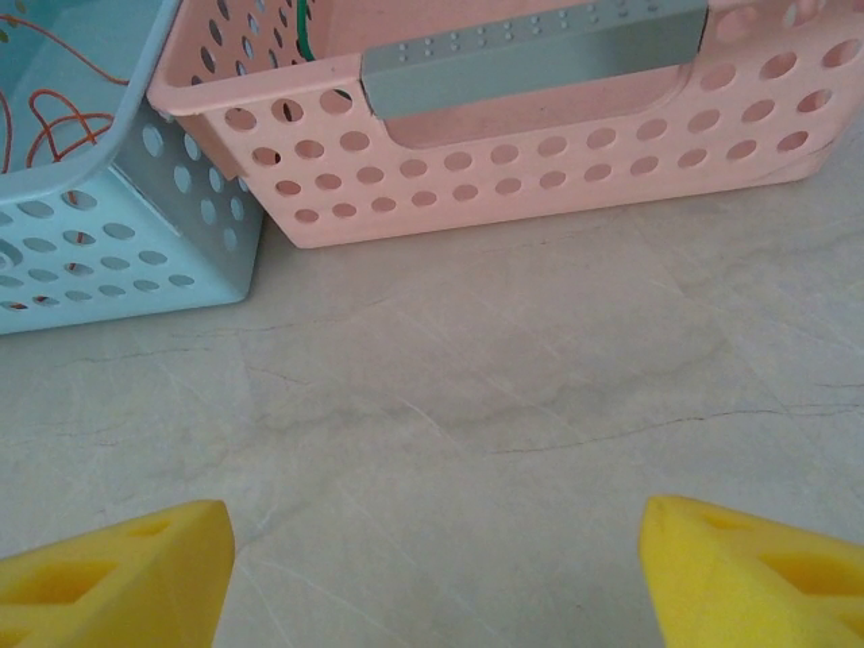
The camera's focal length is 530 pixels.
To aim the arm at the pink basket at (753,114), jog it 9.2 cm right and 6.0 cm up.
Along the tool axis, the pink basket at (753,114) sits beyond the tool tip by 9.5 cm.
Measured left/right from the fingertips, the blue basket at (127,228) sits 9.3 cm left.
From the hand camera's perspective, the blue basket at (127,228) is offset from the gripper centerline by 2.8 cm up.
